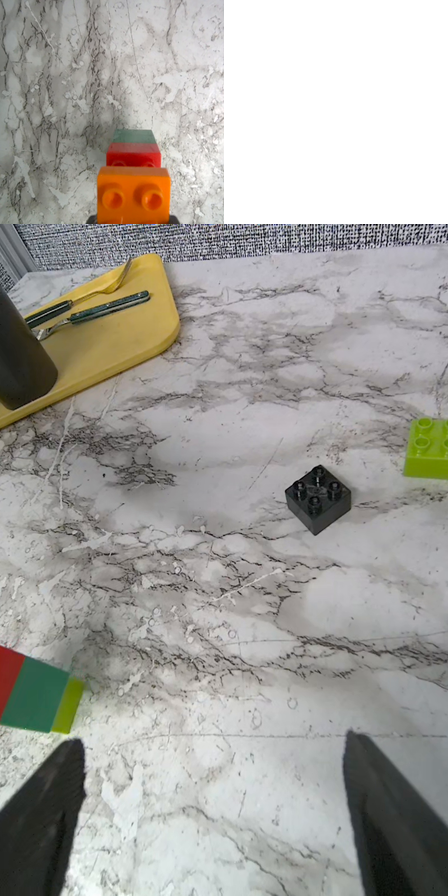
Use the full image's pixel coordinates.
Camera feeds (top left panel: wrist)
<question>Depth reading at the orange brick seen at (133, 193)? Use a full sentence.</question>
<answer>From the viewpoint of this photo, the orange brick seen at (133, 193) is 7.9cm away.</answer>
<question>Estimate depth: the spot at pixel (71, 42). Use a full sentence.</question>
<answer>The distance between the lens and the spot at pixel (71, 42) is 19.2cm.</answer>
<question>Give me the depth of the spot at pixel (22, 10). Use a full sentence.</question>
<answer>The range from the camera to the spot at pixel (22, 10) is 19.2cm.</answer>
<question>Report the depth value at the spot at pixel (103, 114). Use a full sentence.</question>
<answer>From the lens, the spot at pixel (103, 114) is about 20.0cm away.</answer>
